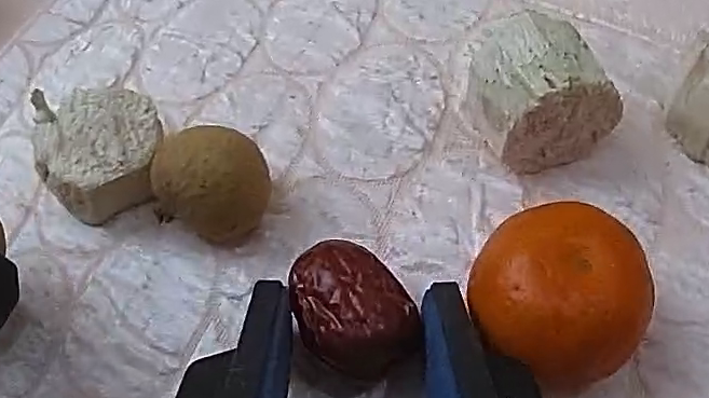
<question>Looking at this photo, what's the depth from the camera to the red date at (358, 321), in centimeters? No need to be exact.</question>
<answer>The depth is 11 centimeters.</answer>
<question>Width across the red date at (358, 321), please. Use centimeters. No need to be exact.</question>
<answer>It measures about 2 centimeters.</answer>
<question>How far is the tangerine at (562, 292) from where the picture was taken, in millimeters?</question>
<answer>It's roughly 103 millimeters from the lens.</answer>
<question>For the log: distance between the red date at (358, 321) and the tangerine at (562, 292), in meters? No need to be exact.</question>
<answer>Close to 0.04 meters.</answer>
